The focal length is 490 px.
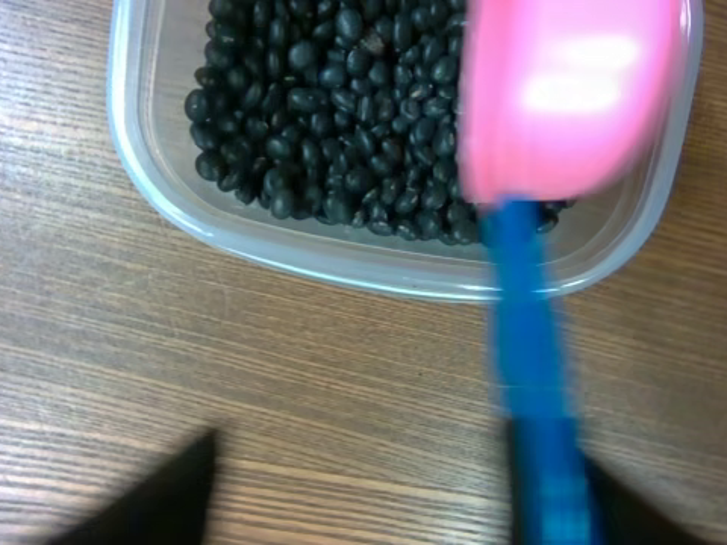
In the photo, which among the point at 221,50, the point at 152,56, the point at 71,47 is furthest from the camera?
the point at 71,47

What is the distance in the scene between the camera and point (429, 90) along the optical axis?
17.8cm

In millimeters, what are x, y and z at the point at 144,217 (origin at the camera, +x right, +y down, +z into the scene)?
(-91, -23, 210)

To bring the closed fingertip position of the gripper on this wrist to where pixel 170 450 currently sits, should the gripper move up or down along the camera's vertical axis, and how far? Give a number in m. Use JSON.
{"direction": "down", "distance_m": 0.044}

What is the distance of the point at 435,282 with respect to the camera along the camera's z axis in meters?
0.141

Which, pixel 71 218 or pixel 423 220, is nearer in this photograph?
pixel 423 220

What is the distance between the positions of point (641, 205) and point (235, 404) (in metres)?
0.177

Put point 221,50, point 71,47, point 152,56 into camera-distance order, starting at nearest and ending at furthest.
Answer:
point 152,56
point 221,50
point 71,47

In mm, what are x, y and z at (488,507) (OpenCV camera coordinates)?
(58, 110, 225)

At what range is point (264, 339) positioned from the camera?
0.708ft

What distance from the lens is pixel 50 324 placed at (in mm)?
214

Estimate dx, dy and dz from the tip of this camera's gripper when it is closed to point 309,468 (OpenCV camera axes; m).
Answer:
(-0.028, 0.054, 0.128)

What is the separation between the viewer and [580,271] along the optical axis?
5.58 inches

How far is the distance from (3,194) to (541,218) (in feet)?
0.705

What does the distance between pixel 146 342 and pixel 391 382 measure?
108 mm

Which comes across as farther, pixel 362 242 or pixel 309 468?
pixel 309 468

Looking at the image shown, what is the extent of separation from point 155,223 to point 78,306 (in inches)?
1.93

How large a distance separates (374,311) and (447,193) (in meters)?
0.065

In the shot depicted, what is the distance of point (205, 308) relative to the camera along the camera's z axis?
214 mm

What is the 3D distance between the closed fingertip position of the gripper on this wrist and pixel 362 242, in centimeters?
9.1

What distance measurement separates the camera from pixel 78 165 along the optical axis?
0.207 m

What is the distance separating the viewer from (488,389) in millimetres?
219

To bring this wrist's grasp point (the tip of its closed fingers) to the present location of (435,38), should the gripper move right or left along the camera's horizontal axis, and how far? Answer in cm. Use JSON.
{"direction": "right", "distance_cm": 2.2}

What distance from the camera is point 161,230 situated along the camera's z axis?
0.691ft

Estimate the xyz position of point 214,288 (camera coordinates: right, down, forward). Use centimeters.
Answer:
(-6.4, 0.7, 21.3)

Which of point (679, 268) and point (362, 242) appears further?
point (679, 268)

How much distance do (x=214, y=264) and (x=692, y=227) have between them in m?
0.212
